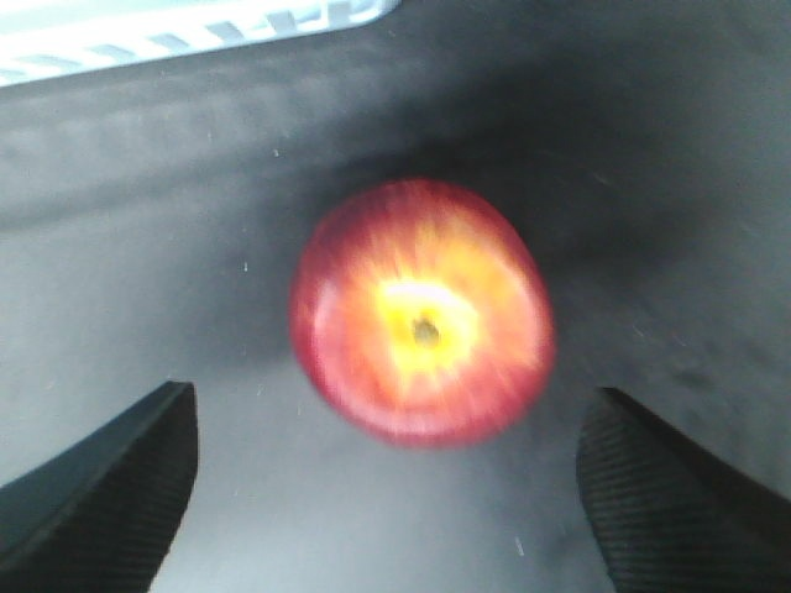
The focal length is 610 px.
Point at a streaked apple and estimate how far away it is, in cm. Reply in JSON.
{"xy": [422, 315], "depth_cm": 16.1}
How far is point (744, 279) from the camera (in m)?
0.244
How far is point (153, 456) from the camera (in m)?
0.099
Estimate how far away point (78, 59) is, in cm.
17.9
